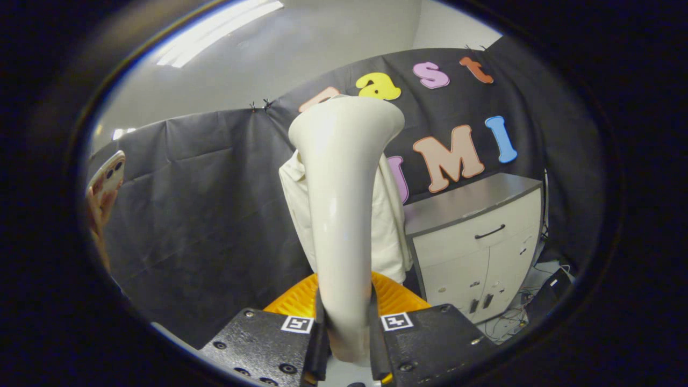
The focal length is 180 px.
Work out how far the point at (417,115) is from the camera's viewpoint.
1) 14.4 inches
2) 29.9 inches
2) 29.9 inches
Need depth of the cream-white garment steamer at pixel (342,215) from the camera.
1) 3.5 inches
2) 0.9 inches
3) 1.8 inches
1) 3.5 inches
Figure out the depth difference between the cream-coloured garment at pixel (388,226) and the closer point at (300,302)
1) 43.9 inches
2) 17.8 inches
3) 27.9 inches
2) 17.8 inches
